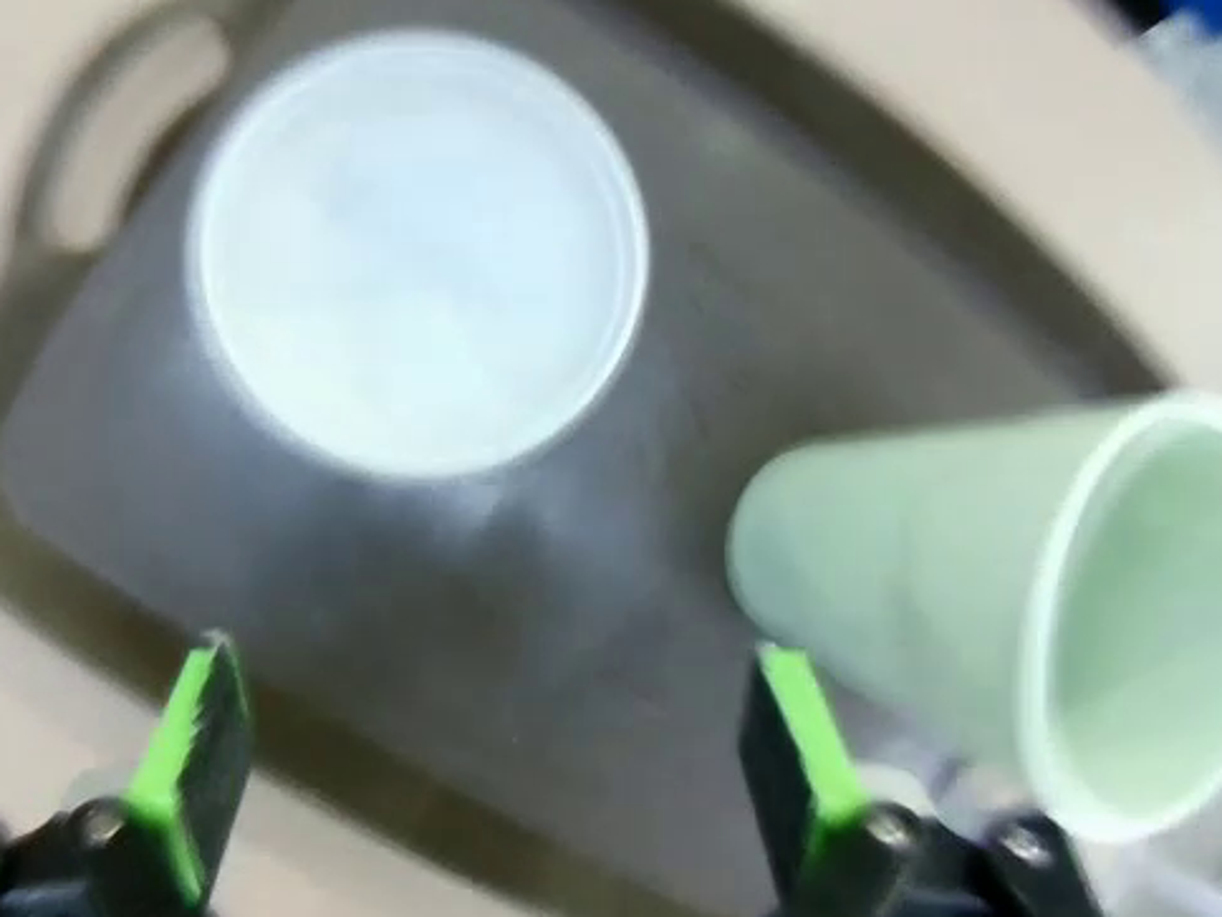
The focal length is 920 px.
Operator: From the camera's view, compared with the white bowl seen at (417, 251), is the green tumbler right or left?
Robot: Right
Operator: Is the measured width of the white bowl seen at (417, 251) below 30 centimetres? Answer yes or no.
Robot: Yes
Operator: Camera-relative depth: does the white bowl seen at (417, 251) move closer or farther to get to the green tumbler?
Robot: Closer
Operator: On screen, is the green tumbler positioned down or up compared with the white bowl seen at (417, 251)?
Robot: Down
